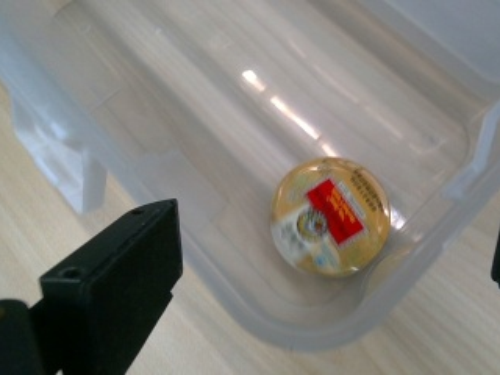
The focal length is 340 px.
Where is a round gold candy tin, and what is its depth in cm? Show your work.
Pixel: (328, 207)
Edge pixels: (330, 158), (330, 275)
Size in pixels = 275 - 158 = 117 px
Real size ≈ 6.8 cm
Depth = focal length * real size / size in pixels = 340 * 6.8 / 117 = 19.8 cm
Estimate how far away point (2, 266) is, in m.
0.21
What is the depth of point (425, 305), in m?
0.21
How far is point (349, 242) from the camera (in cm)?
19.0
